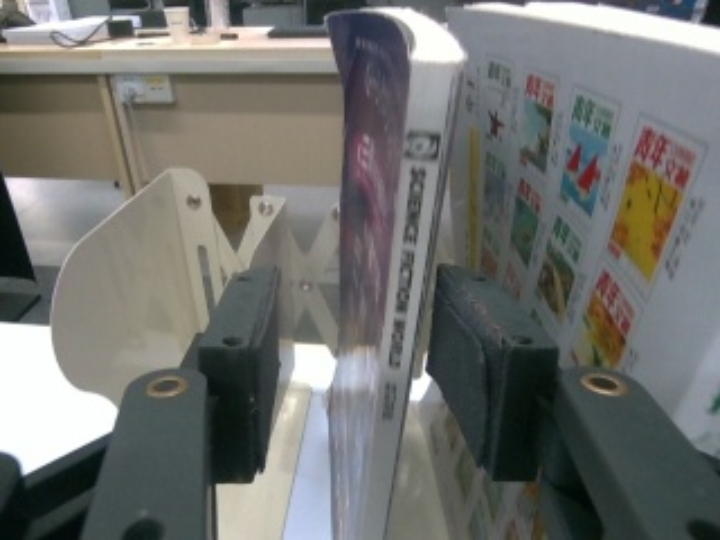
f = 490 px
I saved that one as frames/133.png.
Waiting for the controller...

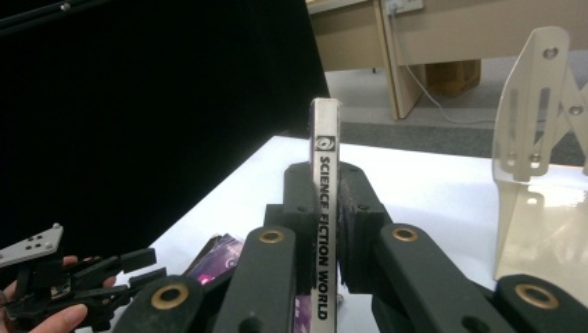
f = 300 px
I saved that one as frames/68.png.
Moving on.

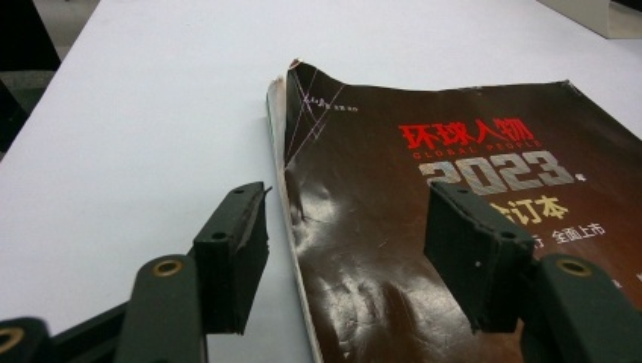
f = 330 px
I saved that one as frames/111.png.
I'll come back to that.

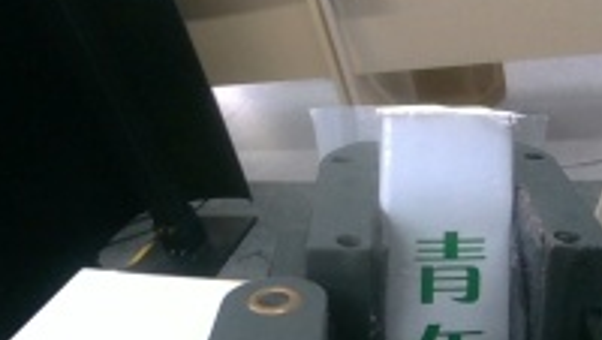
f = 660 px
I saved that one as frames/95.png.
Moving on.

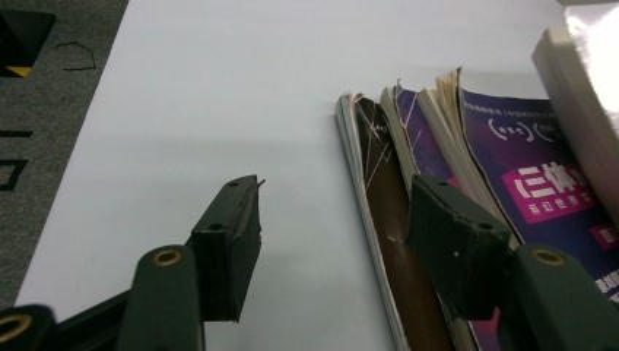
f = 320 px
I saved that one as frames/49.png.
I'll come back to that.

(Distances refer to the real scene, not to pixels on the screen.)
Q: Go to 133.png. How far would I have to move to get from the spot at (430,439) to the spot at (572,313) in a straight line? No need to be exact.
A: 21 cm.
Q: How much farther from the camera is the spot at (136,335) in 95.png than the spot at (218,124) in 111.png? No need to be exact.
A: 45 cm.
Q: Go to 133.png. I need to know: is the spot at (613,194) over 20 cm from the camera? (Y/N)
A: N.
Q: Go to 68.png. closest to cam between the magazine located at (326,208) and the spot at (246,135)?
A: The magazine located at (326,208).
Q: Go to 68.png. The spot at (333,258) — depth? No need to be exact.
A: 9 cm.
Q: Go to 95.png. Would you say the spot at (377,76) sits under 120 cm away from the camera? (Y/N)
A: N.
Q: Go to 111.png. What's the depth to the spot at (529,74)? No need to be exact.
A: 25 cm.
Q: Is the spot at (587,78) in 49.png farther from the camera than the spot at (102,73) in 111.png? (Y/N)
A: N.
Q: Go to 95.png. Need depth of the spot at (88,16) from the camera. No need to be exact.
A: 159 cm.
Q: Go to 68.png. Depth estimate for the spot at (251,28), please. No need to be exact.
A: 142 cm.
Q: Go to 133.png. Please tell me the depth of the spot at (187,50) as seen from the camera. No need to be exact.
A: 134 cm.
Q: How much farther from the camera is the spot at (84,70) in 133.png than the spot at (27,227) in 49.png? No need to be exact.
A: 65 cm.
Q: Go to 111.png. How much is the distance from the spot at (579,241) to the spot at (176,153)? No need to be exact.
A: 19 cm.
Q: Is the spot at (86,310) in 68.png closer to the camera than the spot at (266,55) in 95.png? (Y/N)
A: Y.
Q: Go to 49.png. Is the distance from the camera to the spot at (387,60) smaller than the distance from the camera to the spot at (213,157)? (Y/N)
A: N.
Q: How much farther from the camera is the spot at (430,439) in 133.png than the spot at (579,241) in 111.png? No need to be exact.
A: 19 cm.
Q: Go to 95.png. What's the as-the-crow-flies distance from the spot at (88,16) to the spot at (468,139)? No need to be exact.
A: 163 cm.
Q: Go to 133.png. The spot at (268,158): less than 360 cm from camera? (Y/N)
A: Y.
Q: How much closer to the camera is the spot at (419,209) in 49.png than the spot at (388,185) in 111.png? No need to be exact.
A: 7 cm.
